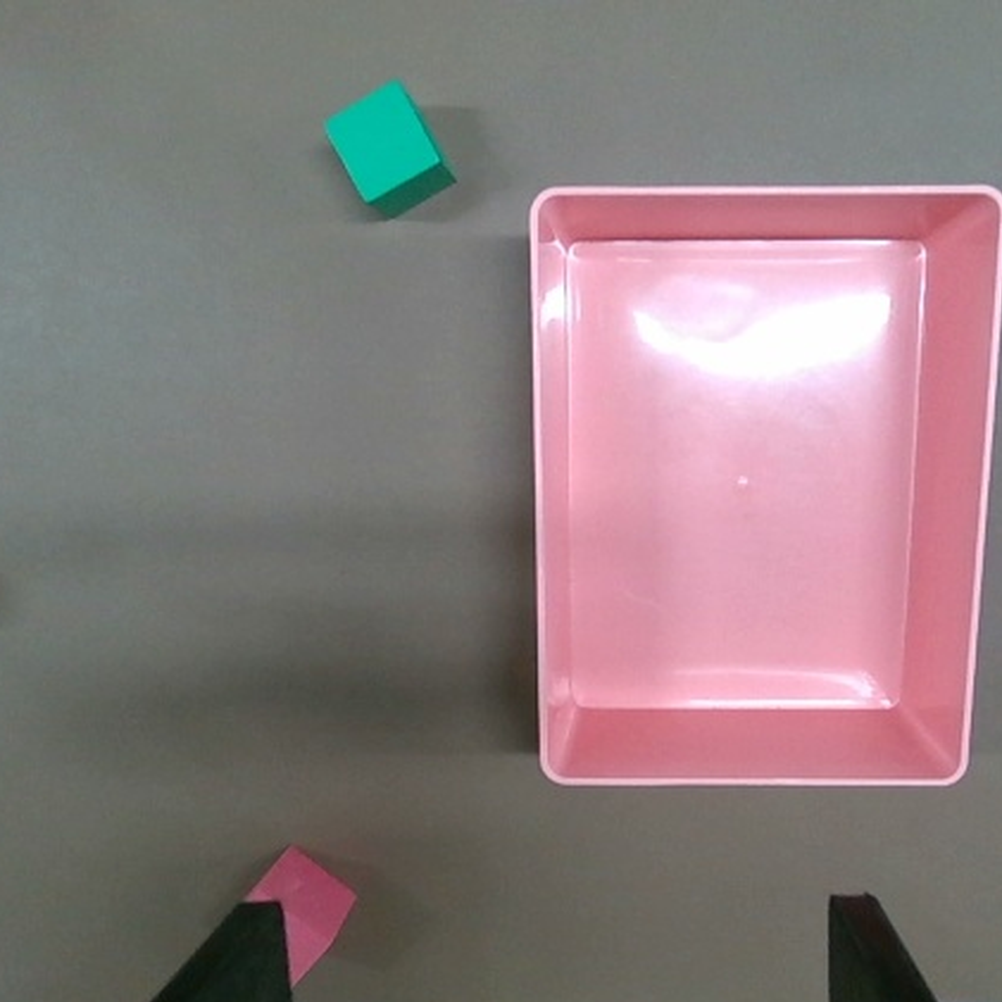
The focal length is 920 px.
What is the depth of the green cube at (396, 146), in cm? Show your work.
True span ≈ 4.9 cm
Edge pixels: (350, 172), (427, 130)
Span in pixels = √((427 − 350)² + (172 − 130)²) = 88 px
Distance = focal length × true span ÷ span in pixels = 920 × 4.9 ÷ 88 = 51.2 cm
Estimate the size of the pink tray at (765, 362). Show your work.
True span ≈ 32.6 cm
Edge pixels: (768, 189), (768, 781)
Span in pixels = 781 − 189 = 592 px
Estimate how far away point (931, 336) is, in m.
0.551
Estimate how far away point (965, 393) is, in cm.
50.9
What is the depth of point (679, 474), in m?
0.586
